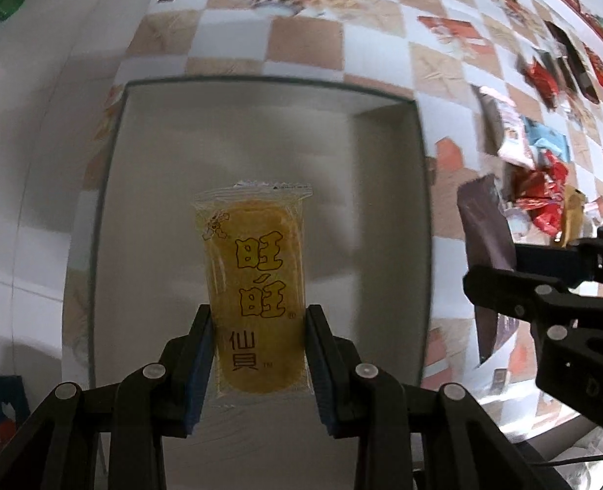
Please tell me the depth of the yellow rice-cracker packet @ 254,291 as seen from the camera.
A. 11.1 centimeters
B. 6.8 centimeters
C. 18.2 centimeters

A.

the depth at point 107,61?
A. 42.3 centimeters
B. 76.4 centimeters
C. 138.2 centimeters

B.

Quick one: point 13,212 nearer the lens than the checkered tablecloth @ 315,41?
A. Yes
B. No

B.

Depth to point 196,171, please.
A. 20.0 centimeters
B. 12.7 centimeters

A.

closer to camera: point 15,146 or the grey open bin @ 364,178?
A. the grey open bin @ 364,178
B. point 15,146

A.

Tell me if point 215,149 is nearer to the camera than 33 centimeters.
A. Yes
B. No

A.

